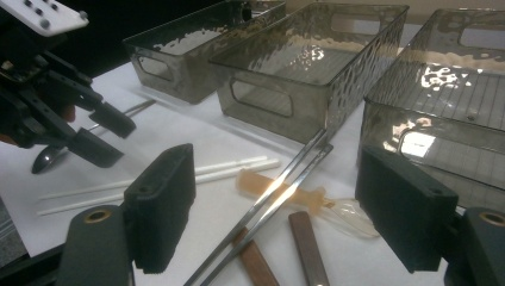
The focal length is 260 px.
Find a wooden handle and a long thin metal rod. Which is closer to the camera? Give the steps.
Wooden handle: pixel (301, 230), depth ~ 19.8 cm
Long thin metal rod: pixel (262, 200), depth ~ 22.0 cm
Compare the depths: 19.8 < 22.0
Closer: wooden handle
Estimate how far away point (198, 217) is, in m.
0.231
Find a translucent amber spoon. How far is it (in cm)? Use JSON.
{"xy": [253, 182], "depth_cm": 23.7}
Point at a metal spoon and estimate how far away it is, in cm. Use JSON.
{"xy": [44, 160], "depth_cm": 31.3}
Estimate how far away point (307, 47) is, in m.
0.477
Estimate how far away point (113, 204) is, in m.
0.257
